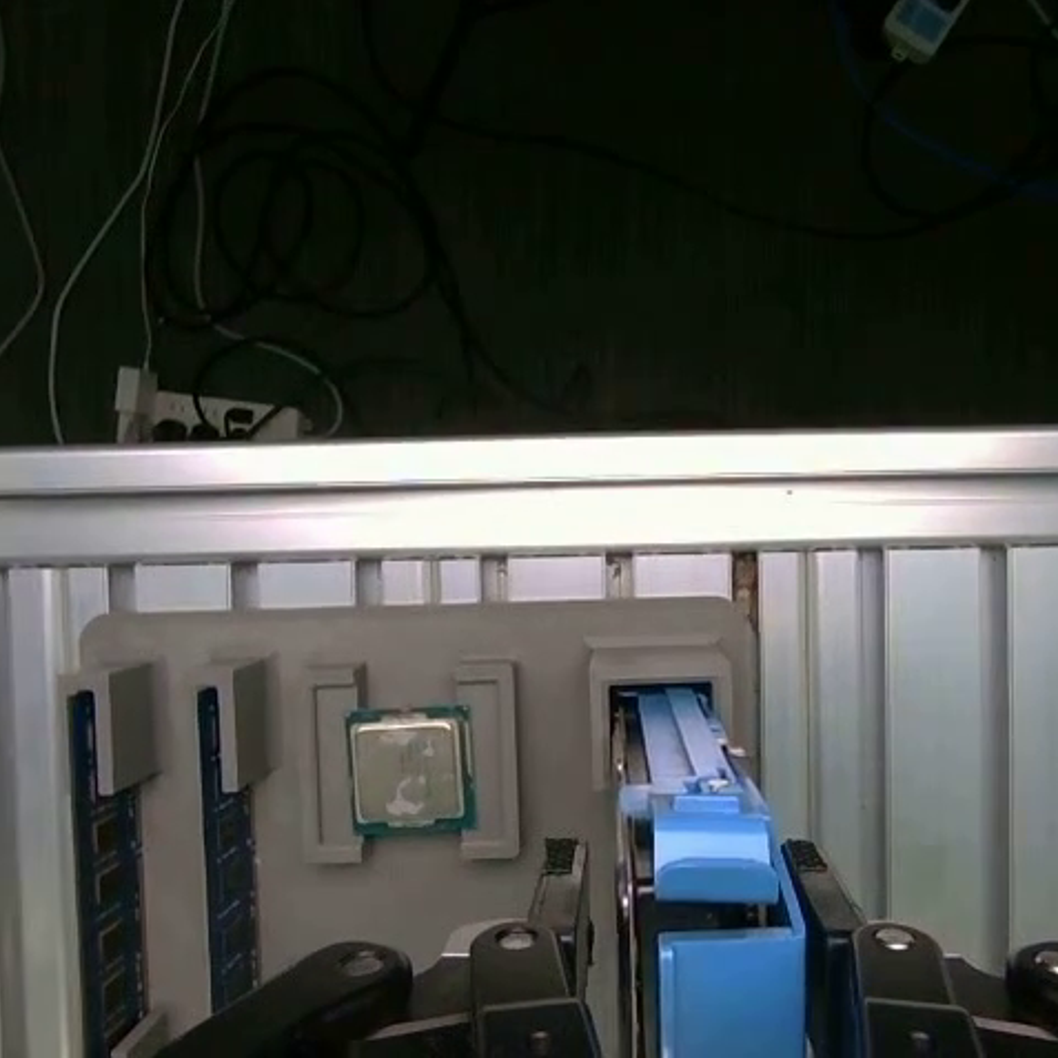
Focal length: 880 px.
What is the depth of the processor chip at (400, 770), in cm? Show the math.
True size ≈ 3.4 cm
Edge pixels: (350, 774), (465, 767)
Size in pixels = √((465 − 350)² + (774 − 767)²) = 115 px
Distance from the camera = focal length × true size ÷ size in pixels = 880 × 3.4 ÷ 115 = 26.0 cm
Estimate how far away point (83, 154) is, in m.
1.10
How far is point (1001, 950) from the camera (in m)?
0.28
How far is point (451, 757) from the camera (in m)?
0.26
